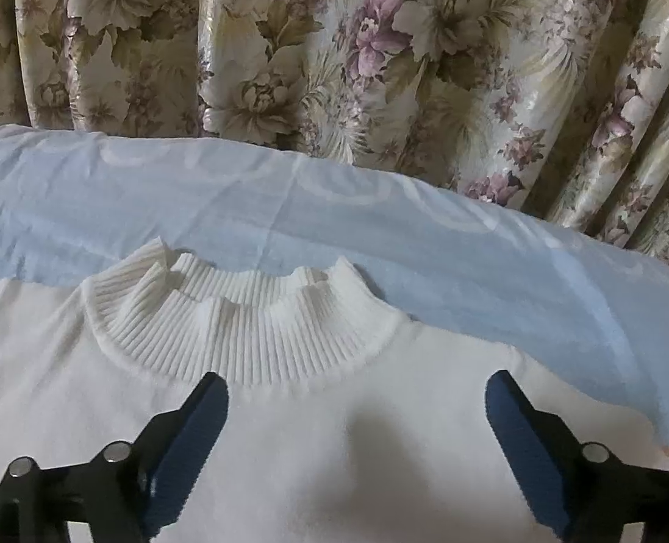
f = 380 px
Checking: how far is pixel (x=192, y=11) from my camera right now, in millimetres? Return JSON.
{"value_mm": 447}
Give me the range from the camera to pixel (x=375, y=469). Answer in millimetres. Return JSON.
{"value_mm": 152}
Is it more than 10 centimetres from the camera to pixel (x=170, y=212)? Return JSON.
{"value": true}
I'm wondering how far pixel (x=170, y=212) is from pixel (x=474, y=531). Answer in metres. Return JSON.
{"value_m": 0.273}
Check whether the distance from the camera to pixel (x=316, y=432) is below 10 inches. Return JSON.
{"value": true}
